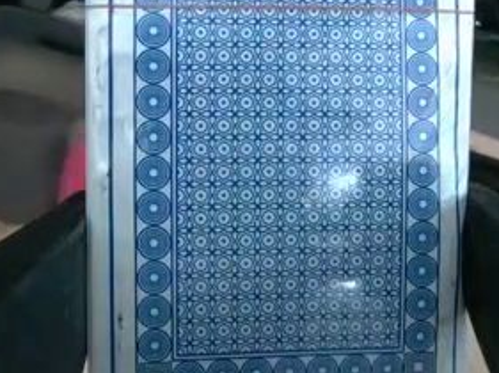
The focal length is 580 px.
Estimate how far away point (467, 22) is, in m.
0.10
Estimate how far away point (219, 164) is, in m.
0.10
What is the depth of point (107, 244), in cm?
9.3
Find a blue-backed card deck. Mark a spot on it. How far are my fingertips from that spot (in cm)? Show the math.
Where the fingertips would meet: at (284, 219), depth ≈ 10.9 cm
Blue-backed card deck: at (279, 2), depth ≈ 9.7 cm
Ahead = object depth − fingertip depth = 9.7 − 10.9 = -1.2 cm
Right of the fingertips ≈ -0.2 cm
Down from the fingertips ≈ -3.8 cm
Total distance = √(ahead² + right² + down²) = √((-1.2)² + (-0.2)² + (-3.8)²) = 4.0 cm
